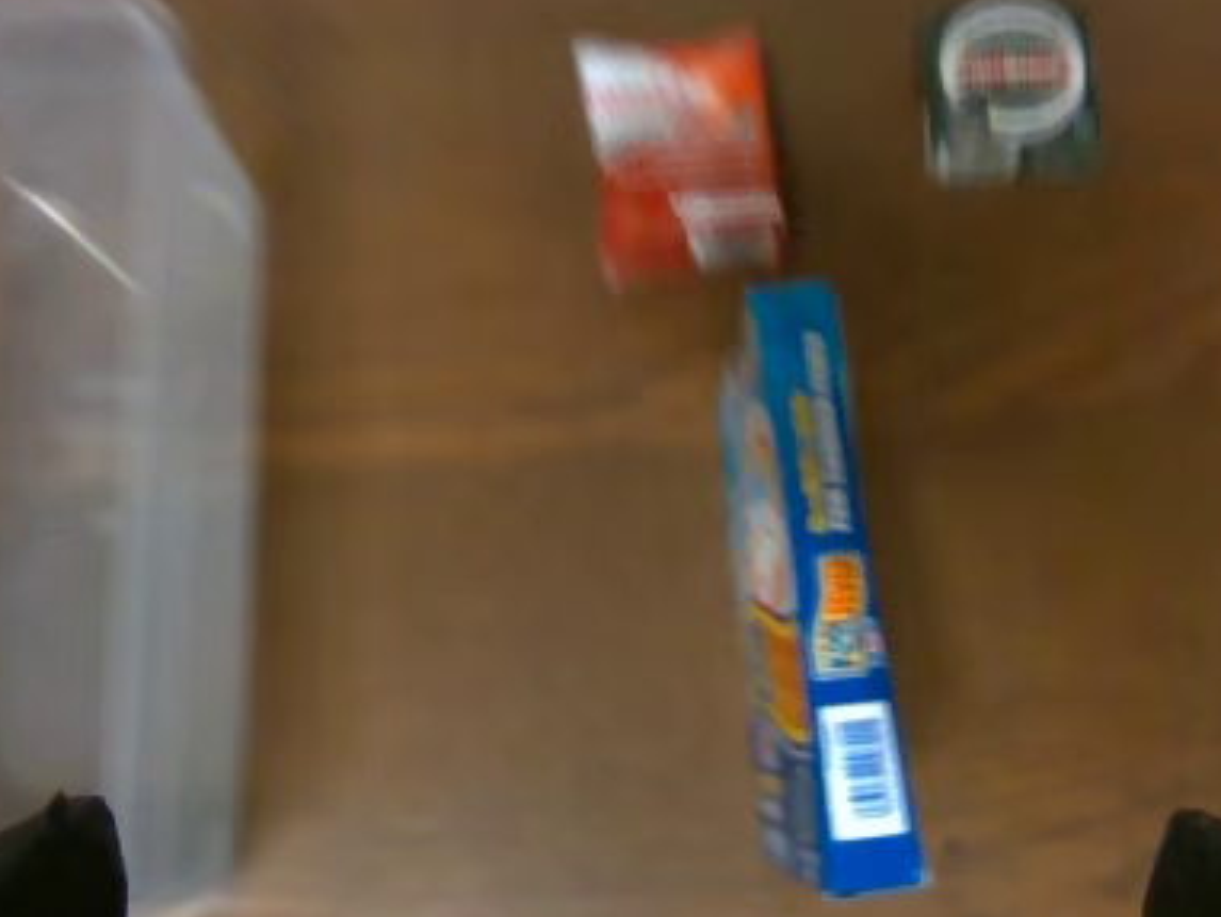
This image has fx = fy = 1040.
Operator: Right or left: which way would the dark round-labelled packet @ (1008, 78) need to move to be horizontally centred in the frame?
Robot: Left
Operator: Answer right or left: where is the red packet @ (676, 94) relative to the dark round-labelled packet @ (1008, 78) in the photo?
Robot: Left
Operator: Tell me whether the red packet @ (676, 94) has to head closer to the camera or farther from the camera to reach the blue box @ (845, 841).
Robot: Closer
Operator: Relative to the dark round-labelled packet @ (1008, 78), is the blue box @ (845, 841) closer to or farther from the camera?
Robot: Closer
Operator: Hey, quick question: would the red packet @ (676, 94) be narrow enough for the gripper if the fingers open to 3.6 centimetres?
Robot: Nope
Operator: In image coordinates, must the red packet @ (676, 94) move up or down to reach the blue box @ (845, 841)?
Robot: Down
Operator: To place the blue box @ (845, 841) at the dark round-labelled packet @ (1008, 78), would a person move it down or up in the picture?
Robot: Up
